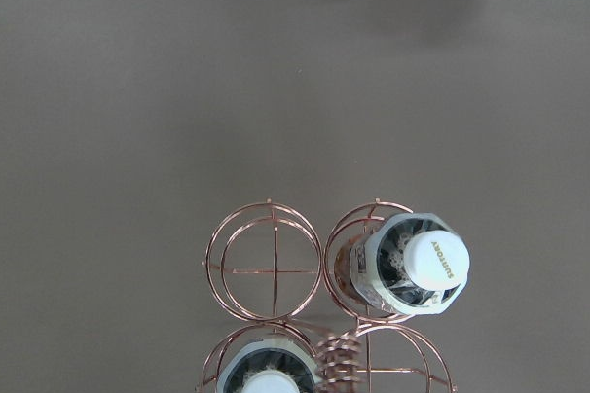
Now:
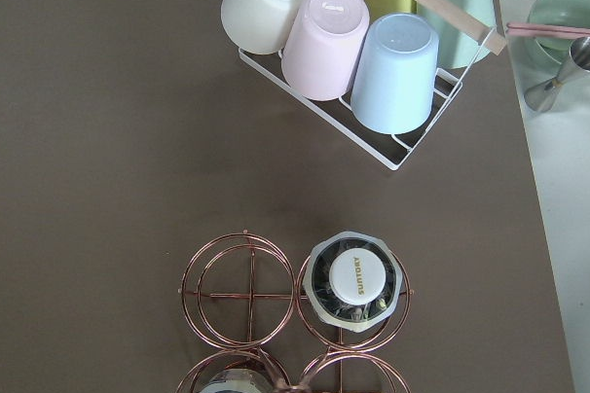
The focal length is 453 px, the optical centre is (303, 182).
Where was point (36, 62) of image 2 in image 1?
out of view
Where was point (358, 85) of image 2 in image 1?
out of view
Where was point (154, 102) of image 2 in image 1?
out of view
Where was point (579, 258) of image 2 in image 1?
out of view
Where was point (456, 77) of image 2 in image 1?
out of view
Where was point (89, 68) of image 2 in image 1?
out of view
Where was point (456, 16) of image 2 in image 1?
out of view
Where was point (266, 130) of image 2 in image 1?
out of view
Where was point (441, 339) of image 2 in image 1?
[567, 101]
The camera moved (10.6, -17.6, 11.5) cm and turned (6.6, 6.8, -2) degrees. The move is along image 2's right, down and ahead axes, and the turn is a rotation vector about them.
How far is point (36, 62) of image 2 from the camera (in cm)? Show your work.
Same point in image 1: out of view, so can't triangulate
Depth: about 52.7 cm
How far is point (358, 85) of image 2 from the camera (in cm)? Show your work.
Same point in image 1: out of view, so can't triangulate
Depth: about 39.9 cm
